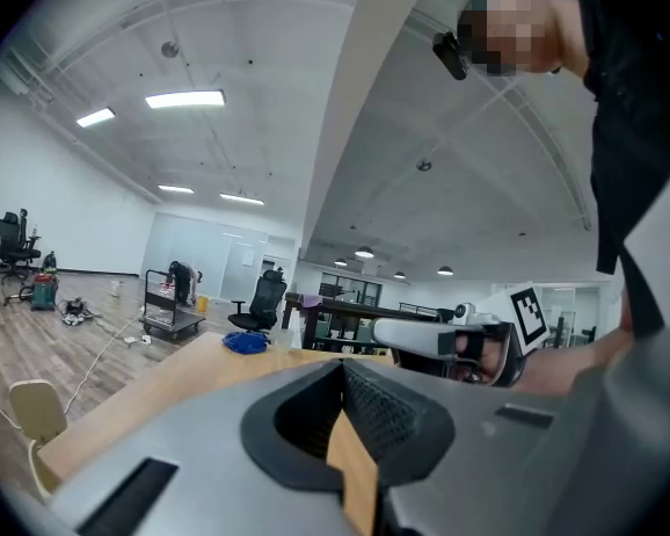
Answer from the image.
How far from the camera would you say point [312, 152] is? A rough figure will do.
Approximately 341 centimetres
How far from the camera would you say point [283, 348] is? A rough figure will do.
Approximately 74 centimetres
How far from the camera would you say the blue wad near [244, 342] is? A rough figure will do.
Approximately 65 centimetres
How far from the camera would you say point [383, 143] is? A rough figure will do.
Approximately 256 centimetres
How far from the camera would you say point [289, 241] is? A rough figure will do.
Approximately 583 centimetres
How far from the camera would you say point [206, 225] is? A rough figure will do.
Approximately 496 centimetres
